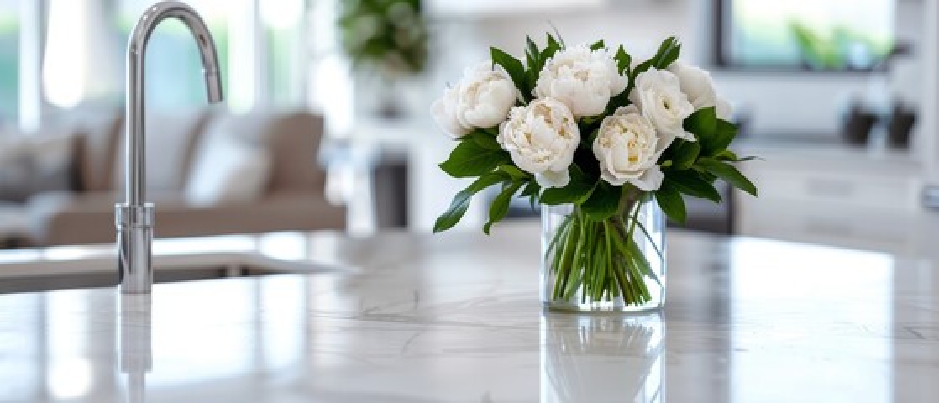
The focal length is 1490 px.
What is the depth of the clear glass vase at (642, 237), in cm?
177.4
